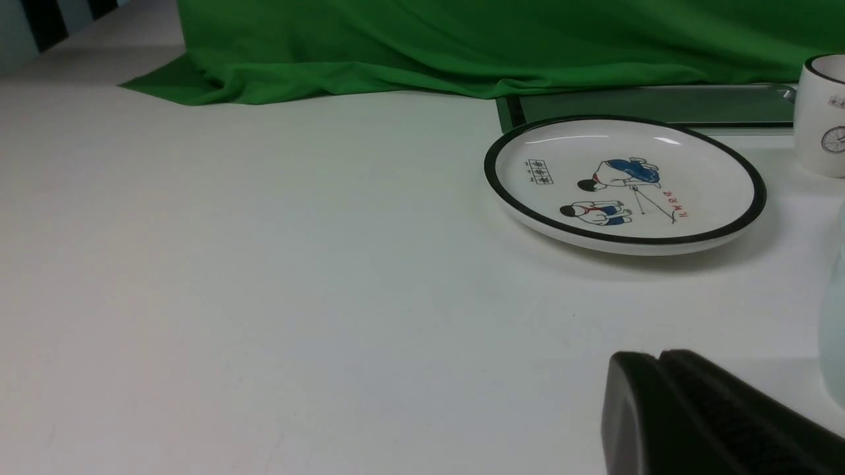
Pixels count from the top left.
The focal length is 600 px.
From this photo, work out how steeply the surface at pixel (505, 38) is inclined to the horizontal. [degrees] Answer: 87 deg
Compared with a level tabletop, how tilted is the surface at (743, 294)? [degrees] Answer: 0 deg
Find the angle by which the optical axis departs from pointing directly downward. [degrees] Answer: 56 deg
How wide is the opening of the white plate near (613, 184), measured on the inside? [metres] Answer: 0.17 metres
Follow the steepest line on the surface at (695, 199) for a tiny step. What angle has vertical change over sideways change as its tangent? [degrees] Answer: 8 deg
